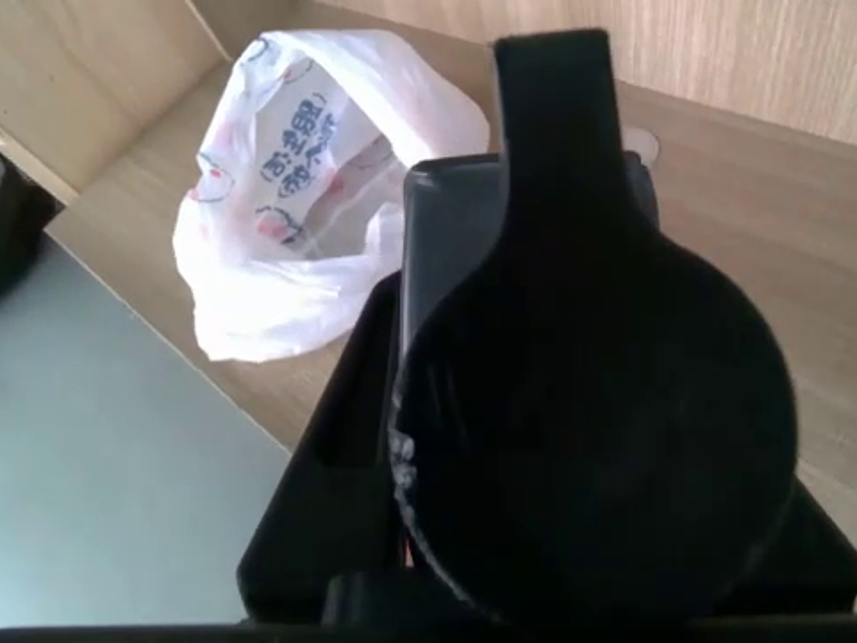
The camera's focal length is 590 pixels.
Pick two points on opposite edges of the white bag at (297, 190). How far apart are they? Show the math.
Actual size: about 30.8 cm
Opposite edges: (197, 327), (406, 44)
Size in the image = sqrt((406 - 197)^2 + (327 - 44)^2) = 352 px
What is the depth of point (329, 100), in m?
0.597
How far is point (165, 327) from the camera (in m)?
0.586
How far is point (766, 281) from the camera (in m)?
0.445
